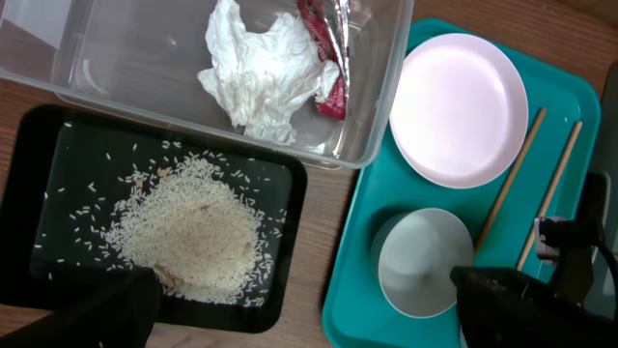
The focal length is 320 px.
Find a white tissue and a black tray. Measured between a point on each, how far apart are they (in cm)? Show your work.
White tissue: pixel (268, 72), depth ~ 32.8 cm
Black tray: pixel (59, 160), depth ~ 31.9 cm
Offset across the image ~ 23.4 cm
Depth offset = 32.8 - 31.9 = 0.9 cm
Total distance = sqrt(offset across the image**2 + depth offset**2) = sqrt(23.4**2 + 0.9**2) = 23.4 cm
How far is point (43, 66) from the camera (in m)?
0.29
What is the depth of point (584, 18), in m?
0.43
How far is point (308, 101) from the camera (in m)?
0.36
